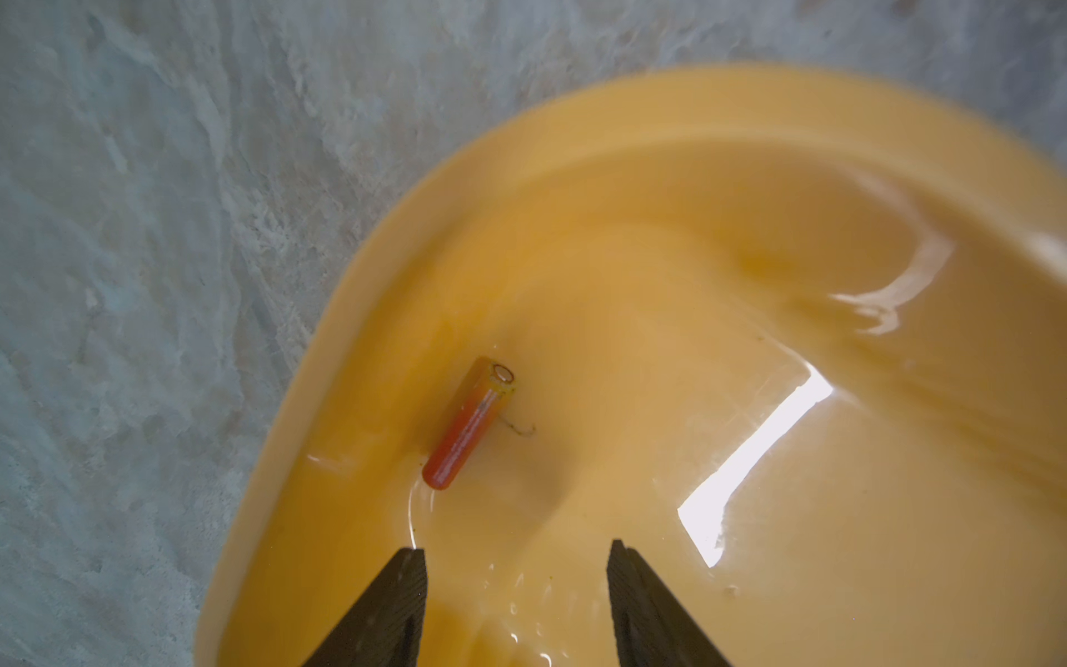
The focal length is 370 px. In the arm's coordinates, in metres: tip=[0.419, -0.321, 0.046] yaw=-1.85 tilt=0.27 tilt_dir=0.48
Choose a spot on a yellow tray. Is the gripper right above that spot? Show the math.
Yellow tray: at (817, 482)
Where the gripper would land: (534, 500)
Error right in the image ≈ 0.075 m
Error up in the image ≈ 0.015 m
Image right, in the arm's axes = (cos(yaw), sin(yaw)) = (cos(-1.85), sin(-1.85)) = (-0.276, -0.961)
Image up, in the arm's axes = (-sin(yaw), cos(yaw)) = (0.961, -0.276)
Move = error right × image right + error up × image up = 0.075 × (-0.276, -0.961) + 0.015 × (0.961, -0.276) = (-0.006, -0.076) m
Goal = tip + move = (0.419, -0.321) + (-0.006, -0.076) = (0.413, -0.397) m
Length of the move = √((-0.006)² + (-0.076)²) = 0.076 m
Lined up (within 0.02 m)? 0.076 ≥ 0.02, so no
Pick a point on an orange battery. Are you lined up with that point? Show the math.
Orange battery: at (487, 390)
Where the gripper would land: (534, 500)
Error right in the image ≈ -0.013 m
Error up in the image ≈ 0.035 m
Image right, in the arm's axes = (cos(yaw), sin(yaw)) = (cos(-1.85), sin(-1.85)) = (-0.276, -0.961)
Image up, in the arm's axes = (-sin(yaw), cos(yaw)) = (0.961, -0.276)
Move = error right × image right + error up × image up = -0.013 × (-0.276, -0.961) + 0.035 × (0.961, -0.276) = (0.037, 0.003) m
Goal = tip + move = (0.419, -0.321) + (0.037, 0.003) = (0.456, -0.318) m
Length of the move = √(0.037² + 0.003²) = 0.037 m
Lined up (within 0.02 m)? 0.037 ≥ 0.02, so no
